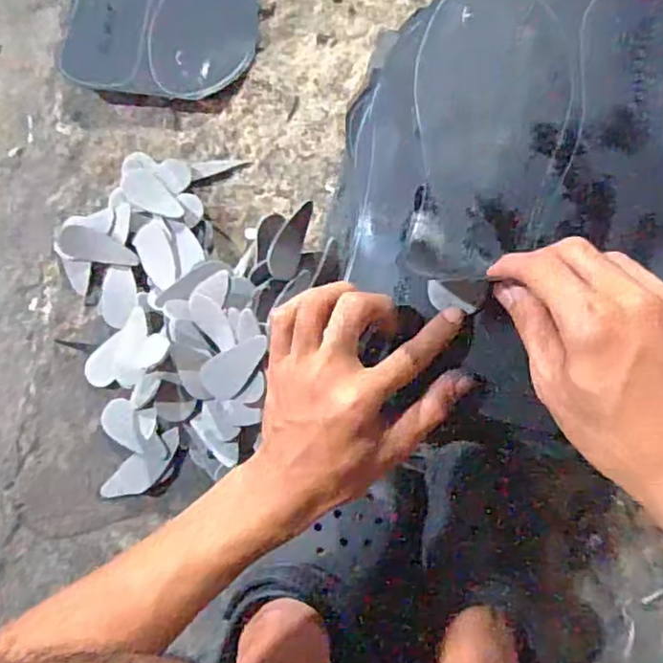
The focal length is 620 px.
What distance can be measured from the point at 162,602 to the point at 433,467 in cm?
26.9

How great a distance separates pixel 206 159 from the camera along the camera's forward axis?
60.8 centimetres

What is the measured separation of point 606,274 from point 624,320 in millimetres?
32

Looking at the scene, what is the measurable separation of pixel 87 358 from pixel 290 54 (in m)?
0.36

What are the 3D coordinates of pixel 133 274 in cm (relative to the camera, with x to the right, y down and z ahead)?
(-18.2, -5.3, 58.2)

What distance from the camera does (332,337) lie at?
34.9 cm

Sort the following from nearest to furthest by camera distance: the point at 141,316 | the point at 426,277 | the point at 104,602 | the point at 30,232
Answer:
the point at 104,602 → the point at 426,277 → the point at 141,316 → the point at 30,232

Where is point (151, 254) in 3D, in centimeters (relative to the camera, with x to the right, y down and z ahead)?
(-16.2, -6.9, 57.1)

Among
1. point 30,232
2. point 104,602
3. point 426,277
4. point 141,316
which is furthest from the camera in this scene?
point 30,232

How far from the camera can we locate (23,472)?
58.6 centimetres

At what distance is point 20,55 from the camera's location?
0.67 metres

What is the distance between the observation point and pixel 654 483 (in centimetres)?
27.1

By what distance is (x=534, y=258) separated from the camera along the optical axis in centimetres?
30.9

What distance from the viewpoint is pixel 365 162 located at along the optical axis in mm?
410

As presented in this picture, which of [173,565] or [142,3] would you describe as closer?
[173,565]

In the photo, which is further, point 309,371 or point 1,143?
point 1,143

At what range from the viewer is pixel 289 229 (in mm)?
521

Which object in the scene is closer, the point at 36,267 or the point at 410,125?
the point at 410,125

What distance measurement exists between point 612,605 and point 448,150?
437 mm

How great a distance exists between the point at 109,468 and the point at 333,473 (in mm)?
306

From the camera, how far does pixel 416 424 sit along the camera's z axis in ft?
1.18

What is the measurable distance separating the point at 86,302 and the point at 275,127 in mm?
248

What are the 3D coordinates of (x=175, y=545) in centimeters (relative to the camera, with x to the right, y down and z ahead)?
(-8.7, 12.1, 35.1)
